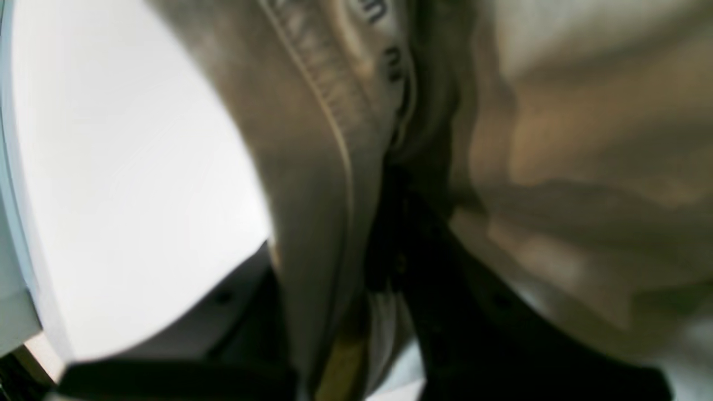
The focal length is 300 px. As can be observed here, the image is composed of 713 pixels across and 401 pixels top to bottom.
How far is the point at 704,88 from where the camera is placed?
0.082 meters

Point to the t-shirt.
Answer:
(584,140)

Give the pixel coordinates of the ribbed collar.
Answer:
[317,83]

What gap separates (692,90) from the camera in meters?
0.082

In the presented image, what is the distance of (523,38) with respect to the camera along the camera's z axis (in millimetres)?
91

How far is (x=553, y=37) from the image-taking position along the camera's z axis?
8.9 centimetres

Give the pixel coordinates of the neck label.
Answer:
[390,50]
